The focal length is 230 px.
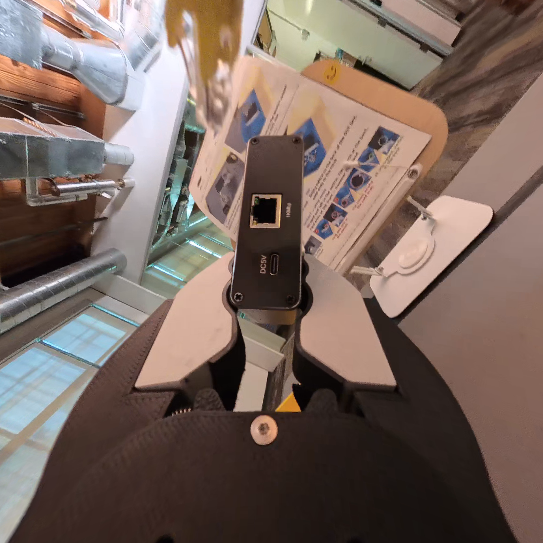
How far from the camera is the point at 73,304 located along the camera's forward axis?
9.894ft

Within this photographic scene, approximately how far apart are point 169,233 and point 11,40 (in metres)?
3.076

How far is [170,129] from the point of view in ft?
8.053

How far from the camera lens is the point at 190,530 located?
0.124ft

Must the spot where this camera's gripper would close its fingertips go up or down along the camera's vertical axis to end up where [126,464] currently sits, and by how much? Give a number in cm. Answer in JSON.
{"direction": "down", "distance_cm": 4.7}

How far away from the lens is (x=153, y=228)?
9.872ft

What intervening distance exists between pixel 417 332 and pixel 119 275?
12.677ft

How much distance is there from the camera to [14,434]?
76.55 inches

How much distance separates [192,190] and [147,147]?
263.5cm

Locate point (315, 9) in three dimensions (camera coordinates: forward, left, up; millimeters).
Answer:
(3223, -622, 3703)

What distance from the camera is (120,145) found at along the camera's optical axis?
8.092 ft

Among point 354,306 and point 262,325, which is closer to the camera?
point 354,306

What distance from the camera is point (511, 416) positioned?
0.206 m

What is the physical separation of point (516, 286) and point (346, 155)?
262mm

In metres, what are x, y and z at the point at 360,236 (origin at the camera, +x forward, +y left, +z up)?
(0.349, -0.136, 0.054)

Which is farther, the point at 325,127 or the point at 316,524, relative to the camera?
the point at 325,127

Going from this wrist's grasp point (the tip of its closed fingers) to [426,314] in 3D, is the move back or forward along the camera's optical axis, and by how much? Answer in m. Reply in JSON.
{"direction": "forward", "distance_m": 0.205}

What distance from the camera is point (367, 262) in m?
2.268

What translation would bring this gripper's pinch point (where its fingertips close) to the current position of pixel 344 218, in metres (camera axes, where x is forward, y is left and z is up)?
(0.212, -0.114, 0.074)

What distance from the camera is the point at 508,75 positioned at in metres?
1.595

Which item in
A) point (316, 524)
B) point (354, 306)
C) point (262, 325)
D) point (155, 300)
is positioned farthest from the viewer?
point (262, 325)

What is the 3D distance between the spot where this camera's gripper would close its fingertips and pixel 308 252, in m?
0.264

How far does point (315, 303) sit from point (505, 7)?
10.890 feet

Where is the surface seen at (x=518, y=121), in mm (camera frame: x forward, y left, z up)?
(362, -392, 238)

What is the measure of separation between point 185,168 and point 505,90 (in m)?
3.657

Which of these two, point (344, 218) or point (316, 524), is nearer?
point (316, 524)

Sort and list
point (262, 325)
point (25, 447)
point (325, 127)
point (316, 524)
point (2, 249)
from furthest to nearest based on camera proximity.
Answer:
point (262, 325) → point (2, 249) → point (25, 447) → point (325, 127) → point (316, 524)
